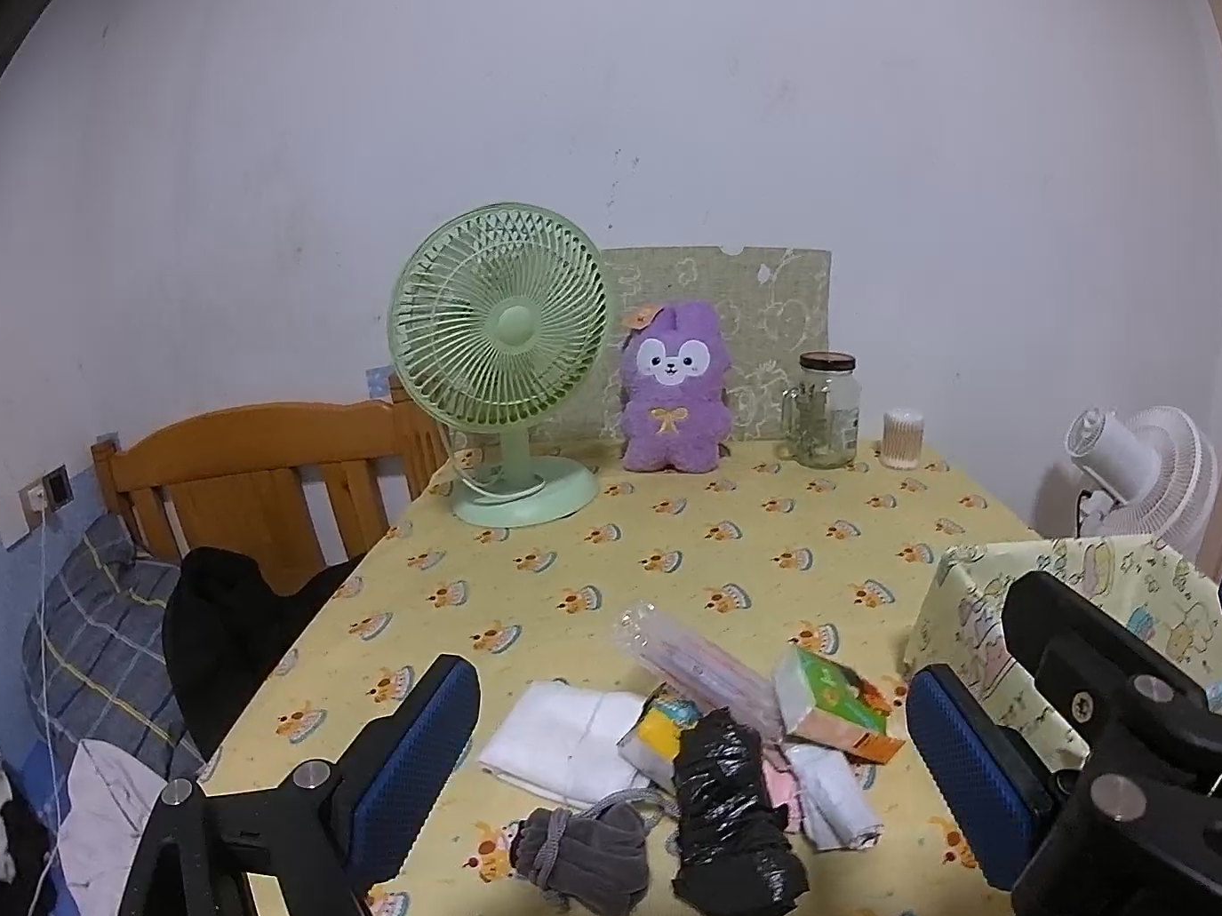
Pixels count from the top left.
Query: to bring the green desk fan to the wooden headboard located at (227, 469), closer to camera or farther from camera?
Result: farther
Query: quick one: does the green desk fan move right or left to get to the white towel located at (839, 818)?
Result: right
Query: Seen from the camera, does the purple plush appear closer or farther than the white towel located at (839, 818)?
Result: farther
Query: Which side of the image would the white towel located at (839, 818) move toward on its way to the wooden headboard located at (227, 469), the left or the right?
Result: left
